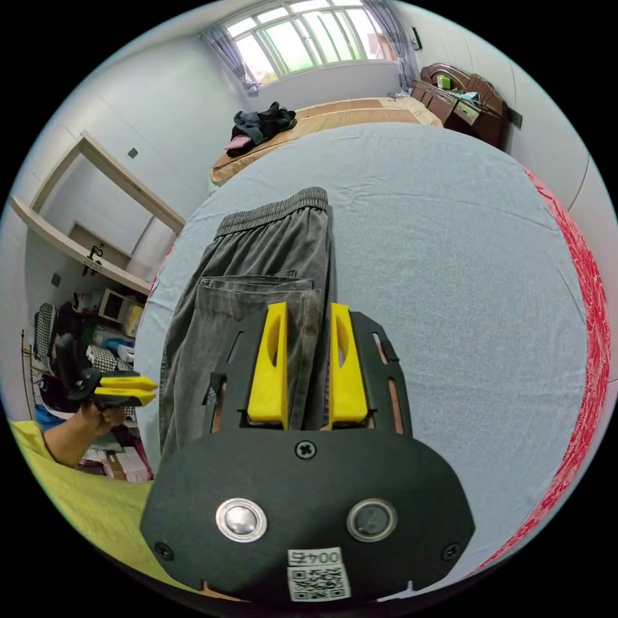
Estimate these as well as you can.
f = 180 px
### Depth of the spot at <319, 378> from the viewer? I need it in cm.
17.0

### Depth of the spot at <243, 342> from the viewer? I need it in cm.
8.7

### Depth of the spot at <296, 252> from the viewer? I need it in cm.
22.1

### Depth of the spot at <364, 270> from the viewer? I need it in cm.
19.3

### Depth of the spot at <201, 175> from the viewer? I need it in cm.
147.1

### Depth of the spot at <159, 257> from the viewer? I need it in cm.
187.8

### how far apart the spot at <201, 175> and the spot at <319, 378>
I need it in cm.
245.6

